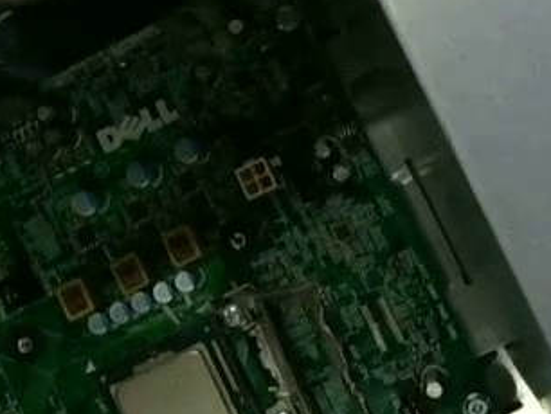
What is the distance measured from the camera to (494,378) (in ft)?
0.729

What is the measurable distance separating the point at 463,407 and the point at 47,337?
0.131 meters

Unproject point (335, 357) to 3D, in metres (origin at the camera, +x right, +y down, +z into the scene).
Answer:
(0.019, 0.046, 0.223)

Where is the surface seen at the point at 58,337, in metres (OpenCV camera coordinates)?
(-0.067, 0.040, 0.236)

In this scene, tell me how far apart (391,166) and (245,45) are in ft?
0.195

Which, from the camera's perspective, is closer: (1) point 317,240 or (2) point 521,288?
(2) point 521,288

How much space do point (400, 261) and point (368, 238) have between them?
1.2 centimetres

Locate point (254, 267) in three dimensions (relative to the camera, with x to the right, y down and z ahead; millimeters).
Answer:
(-6, 18, 226)

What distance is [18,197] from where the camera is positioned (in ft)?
0.772

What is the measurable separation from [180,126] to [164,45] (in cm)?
2.6

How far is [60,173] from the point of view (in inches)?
9.16

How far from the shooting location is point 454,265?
21.9 centimetres

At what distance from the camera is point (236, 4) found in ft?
0.724

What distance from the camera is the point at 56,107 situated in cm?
23.2

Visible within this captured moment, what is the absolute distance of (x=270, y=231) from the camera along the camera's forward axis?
0.736 feet

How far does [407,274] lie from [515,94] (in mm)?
147

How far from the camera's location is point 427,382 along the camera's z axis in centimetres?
21.8

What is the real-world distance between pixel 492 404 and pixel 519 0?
169 millimetres

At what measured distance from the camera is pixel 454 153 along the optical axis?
0.078 metres

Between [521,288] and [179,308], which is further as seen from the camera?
[179,308]
